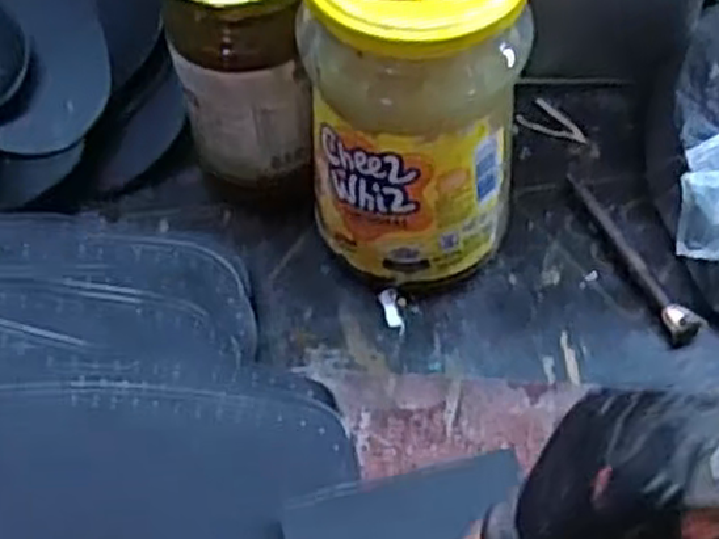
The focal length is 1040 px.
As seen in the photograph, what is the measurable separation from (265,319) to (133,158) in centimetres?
10.5

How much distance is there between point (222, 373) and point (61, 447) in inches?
2.28

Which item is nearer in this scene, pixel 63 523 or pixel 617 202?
pixel 63 523

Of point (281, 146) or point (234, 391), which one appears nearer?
point (234, 391)

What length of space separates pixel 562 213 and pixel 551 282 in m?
0.04

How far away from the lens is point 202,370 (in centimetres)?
36.3

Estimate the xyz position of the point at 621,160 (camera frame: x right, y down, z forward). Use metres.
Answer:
(0.116, -0.048, 0.458)

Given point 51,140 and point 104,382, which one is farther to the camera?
point 51,140

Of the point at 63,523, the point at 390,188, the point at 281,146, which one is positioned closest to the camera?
the point at 63,523

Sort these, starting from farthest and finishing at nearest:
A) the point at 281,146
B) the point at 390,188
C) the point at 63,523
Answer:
the point at 281,146 > the point at 390,188 > the point at 63,523

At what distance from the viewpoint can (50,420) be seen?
0.35 metres

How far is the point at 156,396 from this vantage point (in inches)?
13.90

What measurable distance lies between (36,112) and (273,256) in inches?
4.70

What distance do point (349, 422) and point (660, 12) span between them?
0.24 m

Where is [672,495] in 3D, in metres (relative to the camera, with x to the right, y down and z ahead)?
(0.048, 0.035, 0.155)

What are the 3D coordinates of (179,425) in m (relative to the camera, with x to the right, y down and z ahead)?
(-0.060, 0.052, 0.346)

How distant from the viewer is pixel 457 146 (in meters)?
0.36

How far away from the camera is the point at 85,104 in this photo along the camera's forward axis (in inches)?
17.88

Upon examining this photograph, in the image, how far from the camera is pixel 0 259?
1.351 ft

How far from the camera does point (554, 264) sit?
0.42 m

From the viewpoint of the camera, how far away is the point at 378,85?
0.34m

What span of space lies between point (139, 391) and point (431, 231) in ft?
0.39

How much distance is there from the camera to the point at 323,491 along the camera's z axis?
0.33 meters
